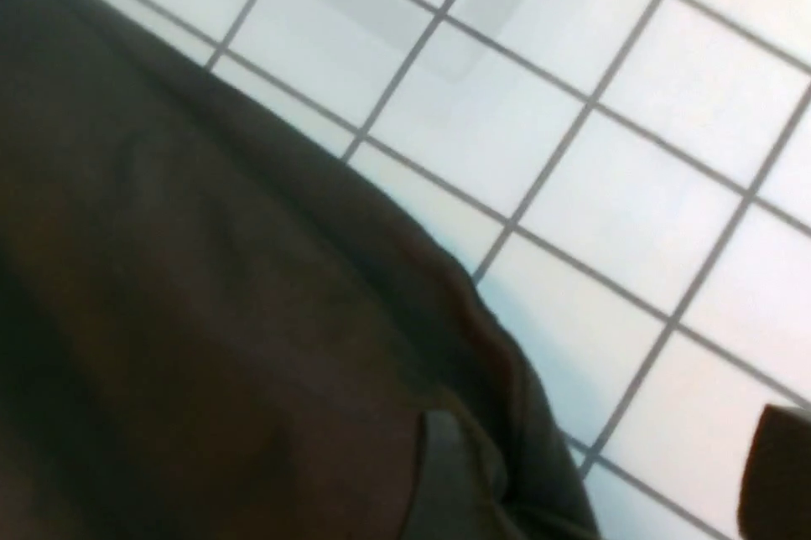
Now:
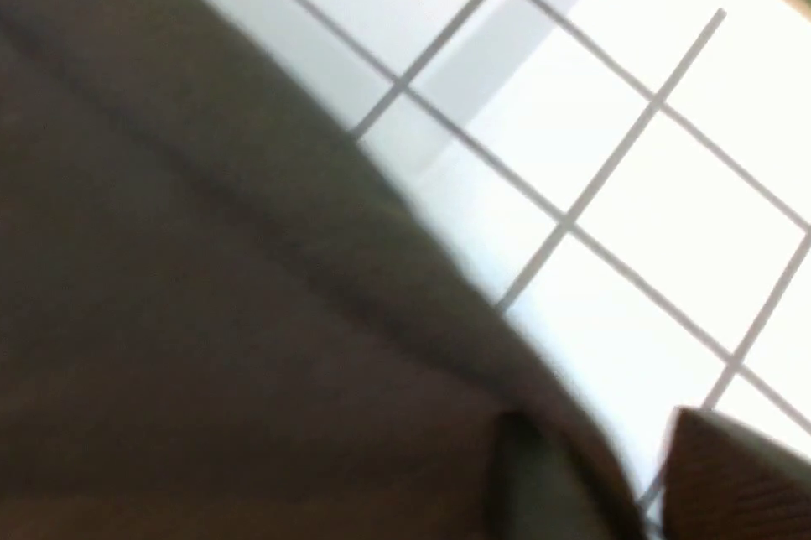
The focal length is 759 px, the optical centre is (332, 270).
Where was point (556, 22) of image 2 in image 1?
out of view
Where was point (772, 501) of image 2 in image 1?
on the gripper
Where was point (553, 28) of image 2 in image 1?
out of view
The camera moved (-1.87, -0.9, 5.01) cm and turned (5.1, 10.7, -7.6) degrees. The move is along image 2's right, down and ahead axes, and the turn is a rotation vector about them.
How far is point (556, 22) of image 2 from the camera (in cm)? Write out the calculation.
Same point in image 1: out of view, so can't triangulate
Depth by eye ≈ 16.9 cm
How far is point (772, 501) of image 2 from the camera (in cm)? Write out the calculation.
Same point in image 1: it moves with the camera, so can't triangulate
Depth by eye ≈ 8.5 cm
